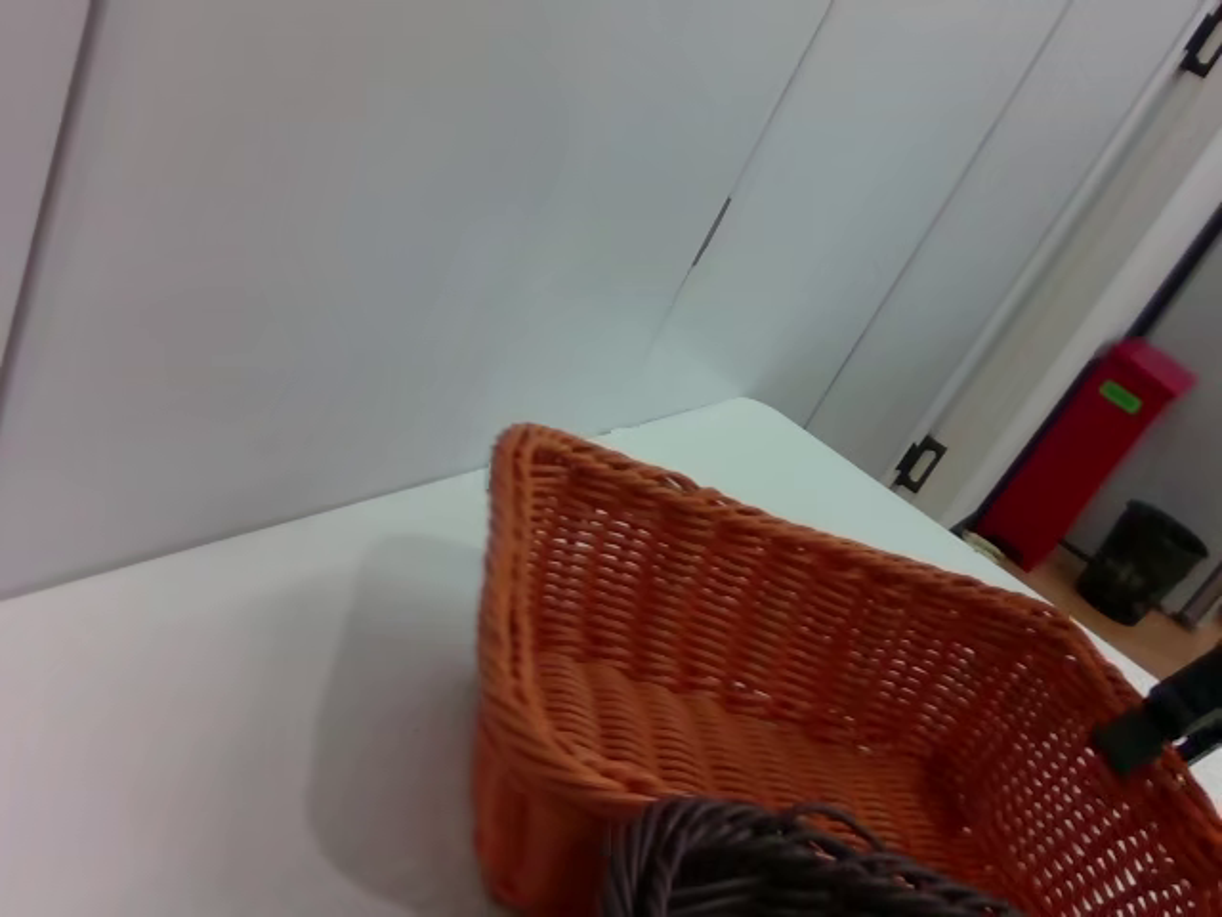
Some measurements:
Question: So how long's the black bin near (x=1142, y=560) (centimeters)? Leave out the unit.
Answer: 31.3

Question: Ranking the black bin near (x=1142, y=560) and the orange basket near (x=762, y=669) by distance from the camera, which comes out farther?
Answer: black bin

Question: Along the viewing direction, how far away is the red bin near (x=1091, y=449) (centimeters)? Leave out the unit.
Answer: 298.6

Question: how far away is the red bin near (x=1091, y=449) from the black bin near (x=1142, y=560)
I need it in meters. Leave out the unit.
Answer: 0.355

